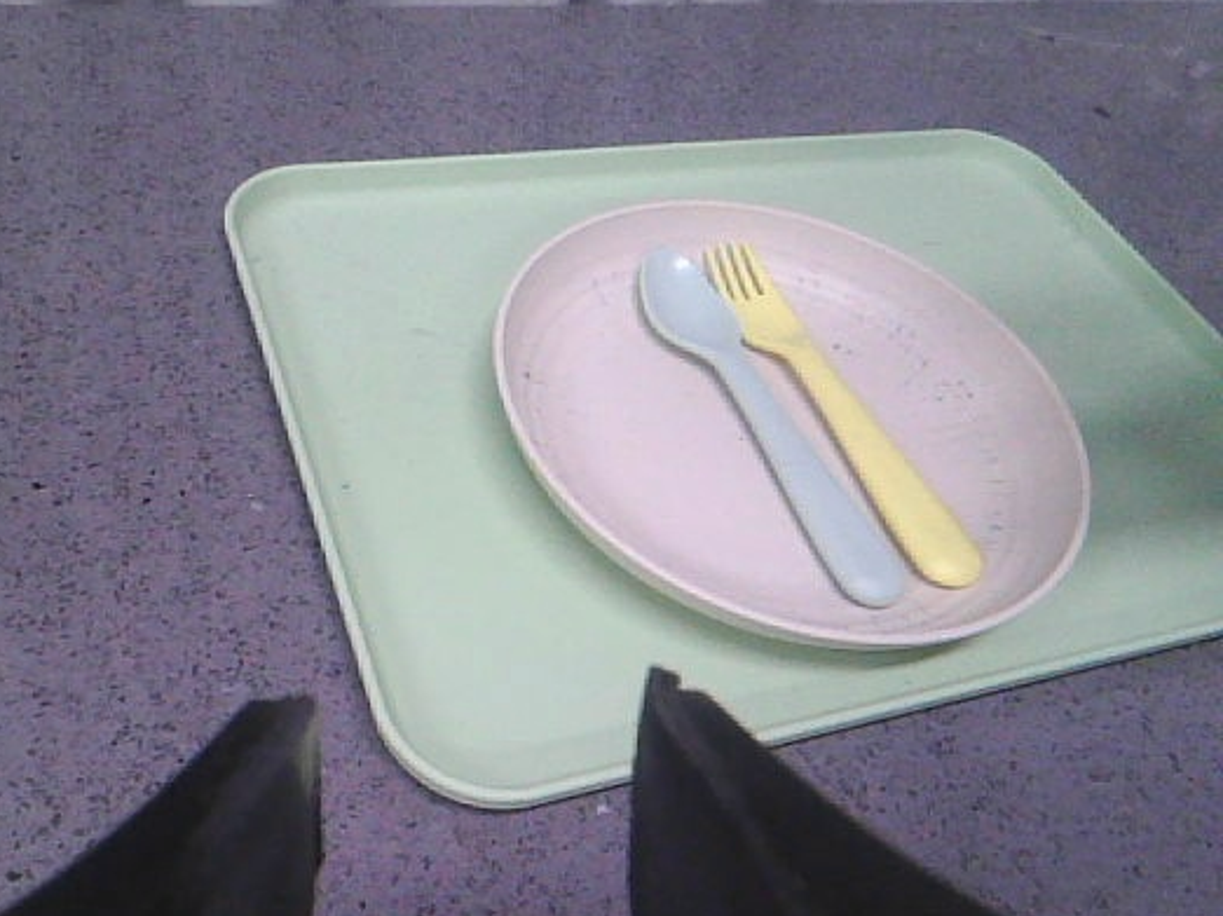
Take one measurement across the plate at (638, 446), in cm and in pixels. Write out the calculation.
True size ≈ 19.4 cm
Opposite edges: (512, 288), (1067, 566)
Apparent size = √((1067 − 512)² + (566 − 288)²) = 621 px
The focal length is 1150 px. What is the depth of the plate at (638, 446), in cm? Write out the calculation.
Distance = focal length × true size / apparent size = 1150 × 19.4 / 621 = 35.9 cm
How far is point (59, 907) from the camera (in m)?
0.077
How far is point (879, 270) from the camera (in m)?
0.437
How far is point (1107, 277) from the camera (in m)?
0.497
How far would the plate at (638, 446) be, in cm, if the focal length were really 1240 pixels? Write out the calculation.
Distance = focal length × true size / apparent size = 1240 × 19.4 / 621 = 38.7 cm
